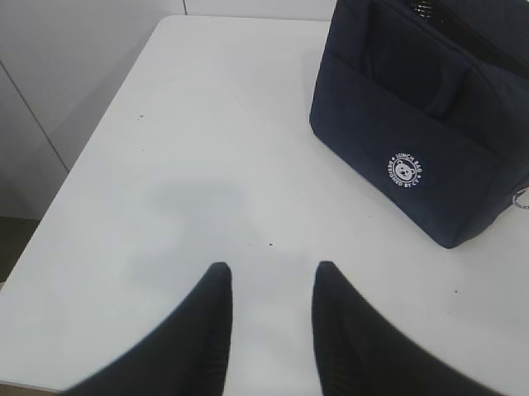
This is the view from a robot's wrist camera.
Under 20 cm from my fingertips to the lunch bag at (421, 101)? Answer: No
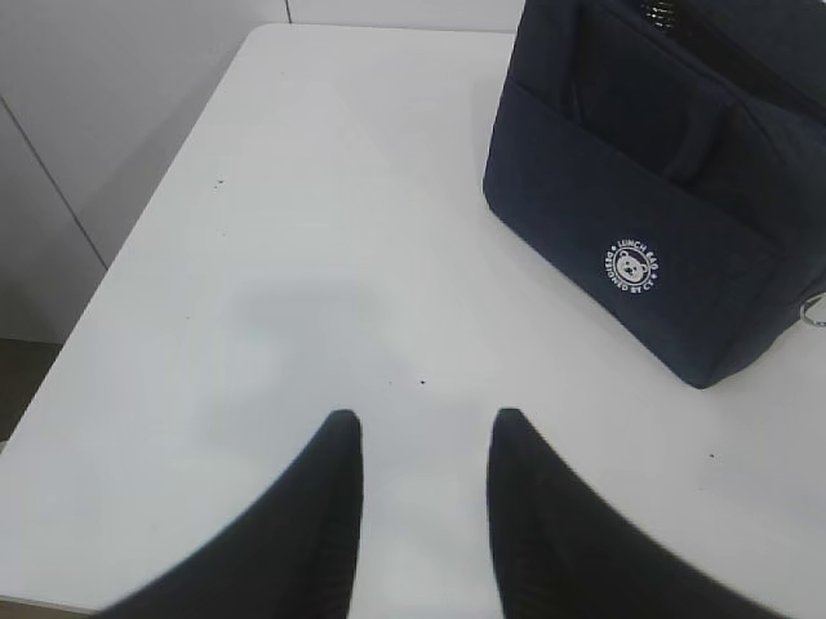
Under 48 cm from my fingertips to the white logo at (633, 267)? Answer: Yes
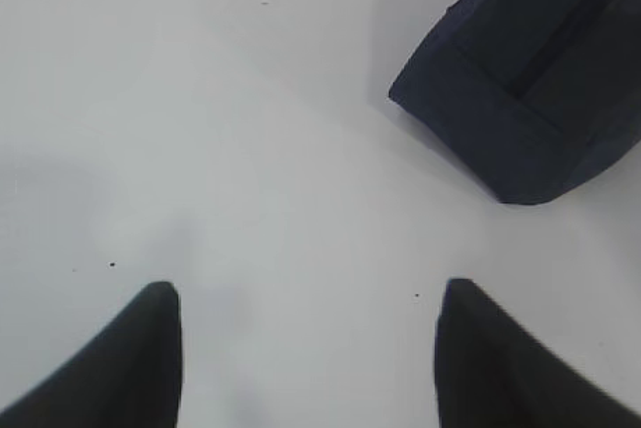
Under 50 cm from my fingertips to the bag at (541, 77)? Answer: Yes
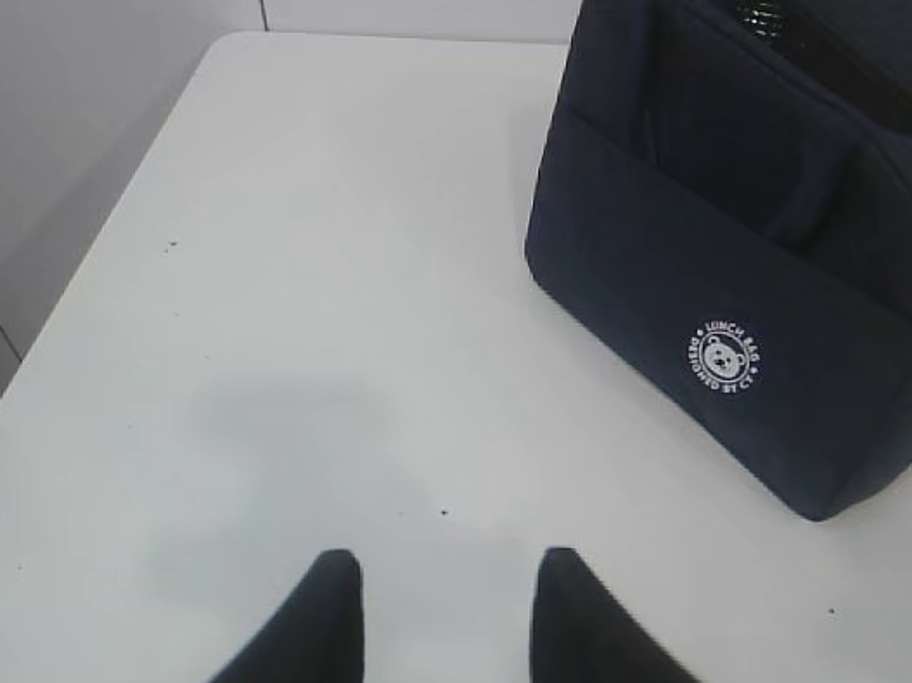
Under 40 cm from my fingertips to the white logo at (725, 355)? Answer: Yes
